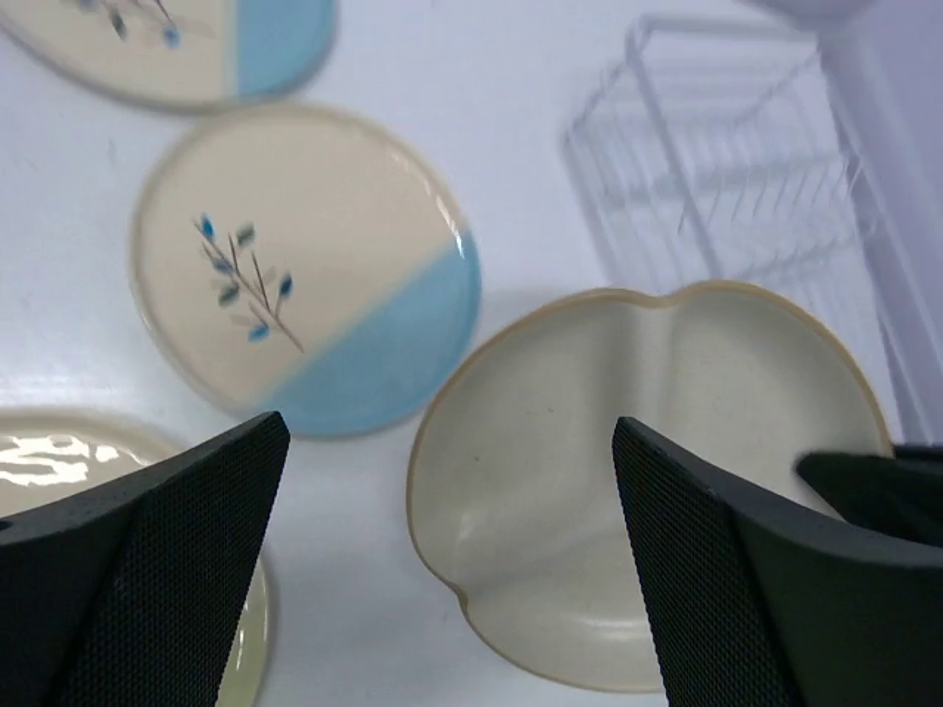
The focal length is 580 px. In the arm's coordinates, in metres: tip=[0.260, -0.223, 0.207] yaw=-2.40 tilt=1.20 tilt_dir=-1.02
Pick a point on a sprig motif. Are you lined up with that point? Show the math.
Sprig motif: at (243, 283)
Going straight down, the gripper lands at: (298, 473)
Offset right in the image ≈ -0.042 m
Offset up in the image ≈ 0.105 m
Image right, in the arm's axes = (cos(yaw), sin(yaw)) = (cos(-2.40), sin(-2.40)) = (-0.737, -0.675)
Image up, in the arm's axes = (-sin(yaw), cos(yaw)) = (0.675, -0.737)
Move = offset right × image right + offset up × image up = -0.042 × (-0.737, -0.675) + 0.105 × (0.675, -0.737) = (0.102, -0.049) m
Goal = tip + move = (0.260, -0.223) + (0.102, -0.049) = (0.362, -0.272) m
Length of the move = √(0.102² + (-0.049)²) = 0.113 m
Lined up (within 0.02 m)? 0.113 ≥ 0.02, so no
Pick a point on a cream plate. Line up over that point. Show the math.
Cream plate: at (165, 52)
Going straight down, the gripper lands at: (298, 473)
Offset right in the image ≈ -0.102 m
Offset up in the image ≈ 0.238 m
Image right, in the arm's axes = (cos(yaw), sin(yaw)) = (cos(-2.40), sin(-2.40)) = (-0.737, -0.675)
Image up, in the arm's axes = (-sin(yaw), cos(yaw)) = (0.675, -0.737)
Move = offset right × image right + offset up × image up = -0.102 × (-0.737, -0.675) + 0.238 × (0.675, -0.737) = (0.236, -0.107) m
Goal = tip + move = (0.260, -0.223) + (0.236, -0.107) = (0.496, -0.330) m
Length of the move = √(0.236² + (-0.107)²) = 0.259 m
Lined up to begin with (within 0.02 m)? 0.259 ≥ 0.02, so no
